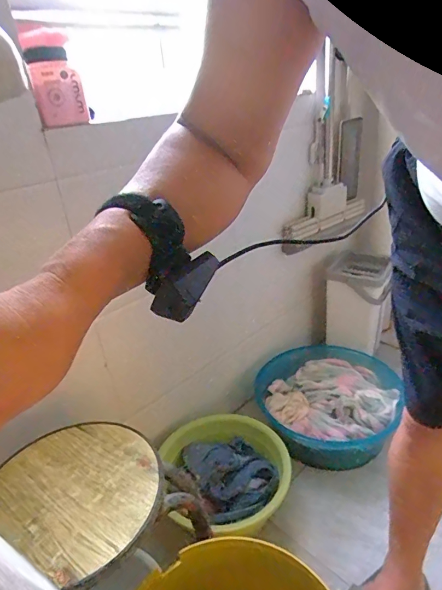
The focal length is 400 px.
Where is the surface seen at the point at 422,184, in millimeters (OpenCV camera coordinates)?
(225, -123, 450)

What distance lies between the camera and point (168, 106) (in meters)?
0.963

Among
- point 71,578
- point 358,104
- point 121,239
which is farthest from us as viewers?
point 358,104

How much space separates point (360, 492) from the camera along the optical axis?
40.78 inches

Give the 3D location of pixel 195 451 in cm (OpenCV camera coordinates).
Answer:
(-6.6, 40.7, 104.8)

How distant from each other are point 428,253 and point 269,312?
0.789 metres

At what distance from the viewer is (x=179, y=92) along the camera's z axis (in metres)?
0.984

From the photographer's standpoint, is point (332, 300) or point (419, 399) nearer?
point (419, 399)

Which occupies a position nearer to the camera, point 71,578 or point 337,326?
point 71,578

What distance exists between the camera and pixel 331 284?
1381mm

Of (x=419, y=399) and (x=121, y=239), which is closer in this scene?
(x=121, y=239)

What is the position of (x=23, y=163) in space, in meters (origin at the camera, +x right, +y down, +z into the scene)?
(-0.327, -0.217, 0.665)

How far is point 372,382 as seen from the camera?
1183 mm

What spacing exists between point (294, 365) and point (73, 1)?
3.596 feet

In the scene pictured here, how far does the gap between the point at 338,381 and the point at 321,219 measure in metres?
0.505

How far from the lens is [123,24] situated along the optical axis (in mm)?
824

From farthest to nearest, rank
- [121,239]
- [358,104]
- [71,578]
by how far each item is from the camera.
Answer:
[358,104] → [71,578] → [121,239]

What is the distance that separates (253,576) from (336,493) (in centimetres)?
46.1

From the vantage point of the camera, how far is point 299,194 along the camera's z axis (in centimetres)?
123.4

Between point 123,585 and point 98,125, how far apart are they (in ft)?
2.589

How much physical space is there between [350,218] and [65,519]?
1170mm

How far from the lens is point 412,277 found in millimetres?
548

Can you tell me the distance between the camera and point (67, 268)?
0.837 ft
